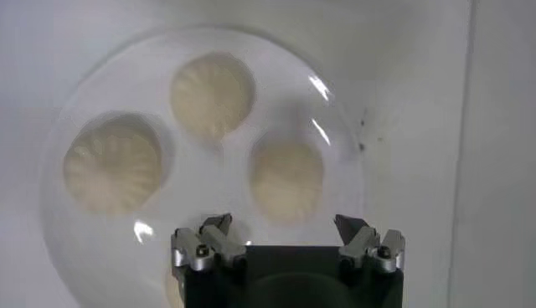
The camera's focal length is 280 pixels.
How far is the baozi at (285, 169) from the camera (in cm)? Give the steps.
Actual size ≈ 9.8 cm
Edges: (284, 224), (287, 136)
Apparent size = √((287 − 284)² + (224 − 136)²) = 88 px
Depth = focal length × actual size / apparent size = 280 × 9.8 / 88 = 31.2 cm
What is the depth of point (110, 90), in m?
0.264
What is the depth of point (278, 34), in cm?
31.3
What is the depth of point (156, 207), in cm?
27.7
